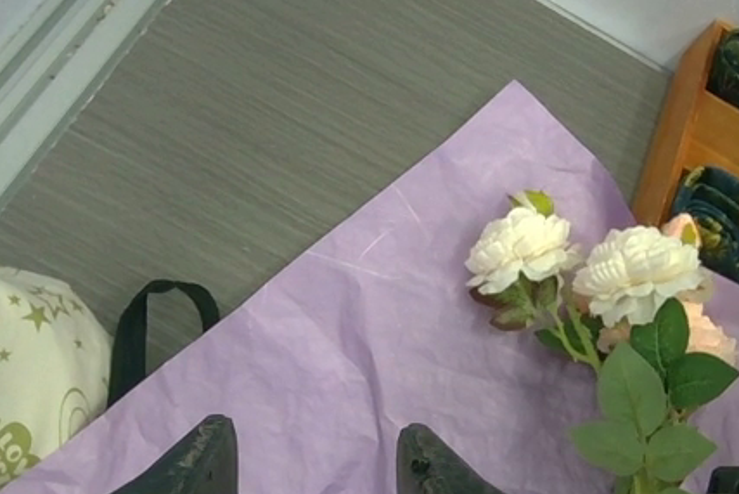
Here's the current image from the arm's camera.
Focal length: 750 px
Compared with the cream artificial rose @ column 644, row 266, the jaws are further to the left in the image.
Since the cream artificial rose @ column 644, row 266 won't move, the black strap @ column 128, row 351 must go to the right in the image to meet it.
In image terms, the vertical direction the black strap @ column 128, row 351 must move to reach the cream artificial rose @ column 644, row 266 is up.
